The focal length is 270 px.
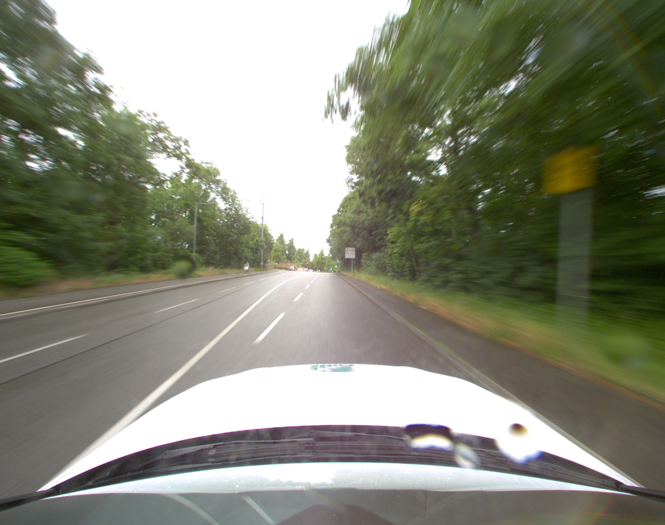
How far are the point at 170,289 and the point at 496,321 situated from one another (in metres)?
16.7

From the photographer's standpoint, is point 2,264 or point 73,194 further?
point 73,194

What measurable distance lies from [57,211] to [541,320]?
66.4 feet

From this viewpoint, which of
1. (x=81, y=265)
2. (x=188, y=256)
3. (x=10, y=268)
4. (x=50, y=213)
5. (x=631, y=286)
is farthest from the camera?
(x=188, y=256)

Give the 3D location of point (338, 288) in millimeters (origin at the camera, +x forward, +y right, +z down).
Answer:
(17084, 360, 1634)

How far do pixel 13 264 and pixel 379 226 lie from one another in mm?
27704

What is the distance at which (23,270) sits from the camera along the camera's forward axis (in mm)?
10458

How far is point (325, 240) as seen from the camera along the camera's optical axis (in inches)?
1783

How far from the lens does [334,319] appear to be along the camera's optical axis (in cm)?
734

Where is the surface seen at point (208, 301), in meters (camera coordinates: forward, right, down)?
(10.63, -5.03, 1.57)

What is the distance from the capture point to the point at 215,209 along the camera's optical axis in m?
38.7

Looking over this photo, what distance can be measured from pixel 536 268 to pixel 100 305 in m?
14.0

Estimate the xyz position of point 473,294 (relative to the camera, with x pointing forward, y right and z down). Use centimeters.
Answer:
(826, 433, 96)

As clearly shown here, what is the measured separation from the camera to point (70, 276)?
14621 mm

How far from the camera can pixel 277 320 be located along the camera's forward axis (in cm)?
711

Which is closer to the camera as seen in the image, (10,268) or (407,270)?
(10,268)

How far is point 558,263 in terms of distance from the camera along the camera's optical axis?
19.4 feet

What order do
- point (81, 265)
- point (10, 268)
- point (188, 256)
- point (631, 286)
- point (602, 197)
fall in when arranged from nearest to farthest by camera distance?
point (631, 286) → point (602, 197) → point (10, 268) → point (81, 265) → point (188, 256)

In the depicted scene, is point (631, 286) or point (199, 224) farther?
point (199, 224)

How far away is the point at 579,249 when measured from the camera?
5.26 metres

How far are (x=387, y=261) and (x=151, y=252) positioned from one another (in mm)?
19673

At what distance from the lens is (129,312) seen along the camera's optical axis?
841 centimetres

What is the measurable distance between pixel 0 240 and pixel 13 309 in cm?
557
